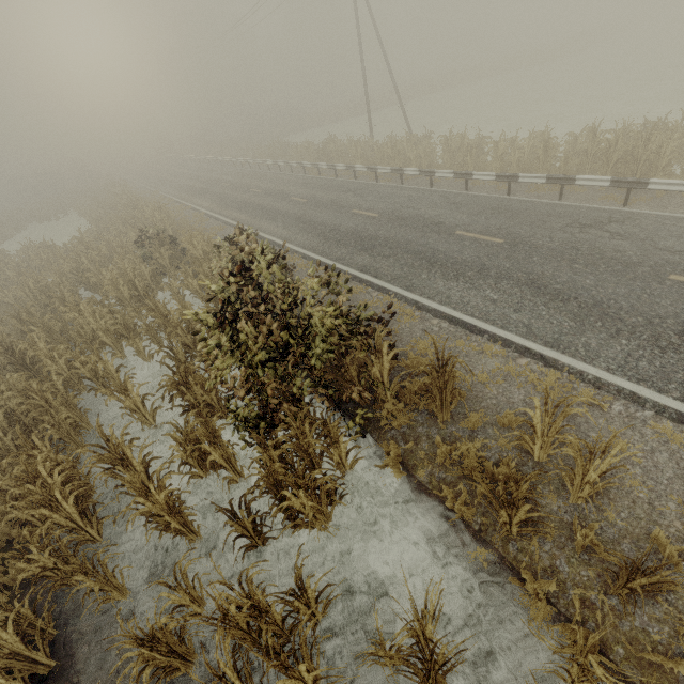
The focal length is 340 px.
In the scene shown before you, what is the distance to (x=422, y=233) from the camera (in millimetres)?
12359

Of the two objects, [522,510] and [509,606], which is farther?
[509,606]

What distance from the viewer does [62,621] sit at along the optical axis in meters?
5.46

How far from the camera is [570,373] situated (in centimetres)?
659

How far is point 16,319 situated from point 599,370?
1737 cm

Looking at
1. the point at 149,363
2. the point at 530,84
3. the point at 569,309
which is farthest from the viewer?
the point at 530,84

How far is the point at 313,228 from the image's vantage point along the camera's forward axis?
50.5ft

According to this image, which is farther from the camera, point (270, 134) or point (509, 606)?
point (270, 134)

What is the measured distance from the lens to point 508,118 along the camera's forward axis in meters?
27.9

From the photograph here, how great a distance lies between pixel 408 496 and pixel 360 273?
7.39 metres

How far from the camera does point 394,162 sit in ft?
64.1

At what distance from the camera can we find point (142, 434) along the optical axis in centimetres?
847

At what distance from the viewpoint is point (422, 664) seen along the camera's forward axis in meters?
3.44

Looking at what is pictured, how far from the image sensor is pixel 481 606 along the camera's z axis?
4.61m

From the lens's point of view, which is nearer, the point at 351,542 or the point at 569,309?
the point at 351,542

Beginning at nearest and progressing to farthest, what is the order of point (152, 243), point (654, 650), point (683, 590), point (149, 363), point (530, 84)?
point (654, 650)
point (683, 590)
point (149, 363)
point (152, 243)
point (530, 84)

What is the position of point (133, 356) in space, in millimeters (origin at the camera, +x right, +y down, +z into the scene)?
(-6954, 480, 11383)
